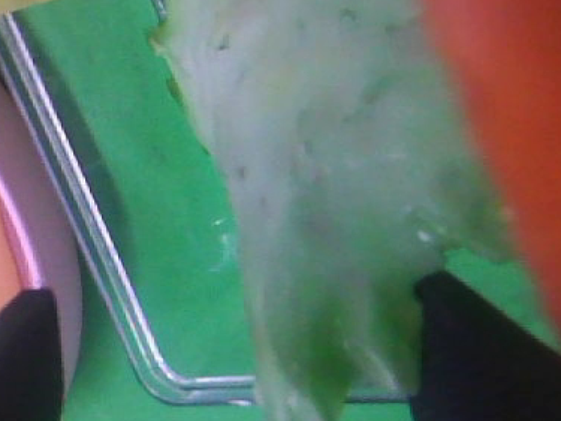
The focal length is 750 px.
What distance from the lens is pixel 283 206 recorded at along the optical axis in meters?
0.135

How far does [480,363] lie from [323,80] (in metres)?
0.059

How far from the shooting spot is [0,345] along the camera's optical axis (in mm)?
95

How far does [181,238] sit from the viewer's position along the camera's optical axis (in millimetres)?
220

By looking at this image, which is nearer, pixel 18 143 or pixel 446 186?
pixel 446 186

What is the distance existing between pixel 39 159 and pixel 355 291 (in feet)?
0.393

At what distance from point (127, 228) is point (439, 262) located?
5.00 inches

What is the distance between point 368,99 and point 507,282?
73 millimetres

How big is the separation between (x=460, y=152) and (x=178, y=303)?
0.130 metres

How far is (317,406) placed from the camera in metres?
0.125

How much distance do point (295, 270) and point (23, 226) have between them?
3.85 inches

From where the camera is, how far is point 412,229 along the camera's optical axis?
125mm

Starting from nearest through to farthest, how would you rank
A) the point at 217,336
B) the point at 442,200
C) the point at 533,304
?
1. the point at 442,200
2. the point at 533,304
3. the point at 217,336

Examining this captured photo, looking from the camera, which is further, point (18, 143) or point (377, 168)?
point (18, 143)

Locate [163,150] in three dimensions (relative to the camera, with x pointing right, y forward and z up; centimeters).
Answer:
(-3.3, 21.0, 1.7)

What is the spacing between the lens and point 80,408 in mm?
273

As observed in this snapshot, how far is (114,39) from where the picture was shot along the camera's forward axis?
0.201 m

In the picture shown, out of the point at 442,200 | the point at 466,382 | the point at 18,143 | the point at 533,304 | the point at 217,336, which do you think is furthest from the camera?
the point at 217,336

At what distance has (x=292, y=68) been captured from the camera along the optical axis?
5.45 inches

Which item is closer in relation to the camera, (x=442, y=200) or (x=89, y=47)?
(x=442, y=200)

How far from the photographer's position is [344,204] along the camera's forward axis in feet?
0.425

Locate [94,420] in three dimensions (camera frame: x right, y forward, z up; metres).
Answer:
(-0.066, 0.272, -0.074)

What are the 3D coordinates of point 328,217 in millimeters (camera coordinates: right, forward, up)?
(8, 130, -1)
